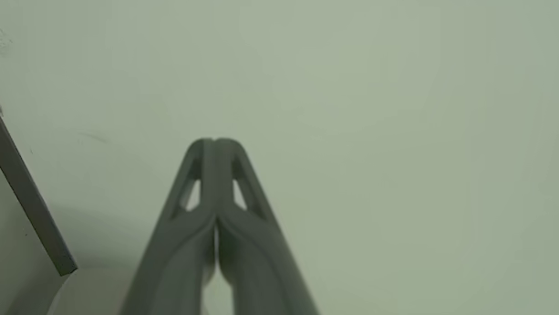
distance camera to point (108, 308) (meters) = 0.639
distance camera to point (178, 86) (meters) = 0.586
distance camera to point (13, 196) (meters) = 0.706
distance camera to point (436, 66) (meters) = 0.567
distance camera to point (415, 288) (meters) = 0.843
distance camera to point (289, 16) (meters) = 0.524
